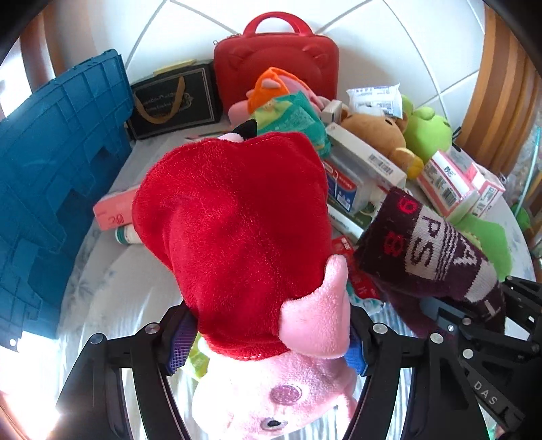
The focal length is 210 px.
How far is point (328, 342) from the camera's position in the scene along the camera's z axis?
67 millimetres

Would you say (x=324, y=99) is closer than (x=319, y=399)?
No

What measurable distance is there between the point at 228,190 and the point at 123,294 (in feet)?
0.912

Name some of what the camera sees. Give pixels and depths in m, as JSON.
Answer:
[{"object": "cluttered table", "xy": [101, 298], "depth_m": 0.228}]

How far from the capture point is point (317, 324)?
0.070 meters

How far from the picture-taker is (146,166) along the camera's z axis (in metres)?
0.403

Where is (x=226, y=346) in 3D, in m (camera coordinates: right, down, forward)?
(-0.020, 0.056, 0.080)

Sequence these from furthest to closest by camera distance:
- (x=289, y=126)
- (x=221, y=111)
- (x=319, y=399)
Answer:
1. (x=221, y=111)
2. (x=289, y=126)
3. (x=319, y=399)

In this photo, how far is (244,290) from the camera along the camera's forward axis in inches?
3.09

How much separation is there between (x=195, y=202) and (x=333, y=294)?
0.066 meters

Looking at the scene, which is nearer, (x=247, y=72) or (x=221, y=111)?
(x=247, y=72)

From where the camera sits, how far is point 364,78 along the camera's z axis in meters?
0.507

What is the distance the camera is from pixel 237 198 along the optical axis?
0.080 meters

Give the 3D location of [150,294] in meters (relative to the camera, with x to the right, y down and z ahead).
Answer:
(-0.165, 0.100, 0.238)

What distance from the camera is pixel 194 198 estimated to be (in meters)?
0.082

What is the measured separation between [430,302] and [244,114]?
38.8 cm

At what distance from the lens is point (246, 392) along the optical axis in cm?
7.6

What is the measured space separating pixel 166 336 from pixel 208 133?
496 millimetres
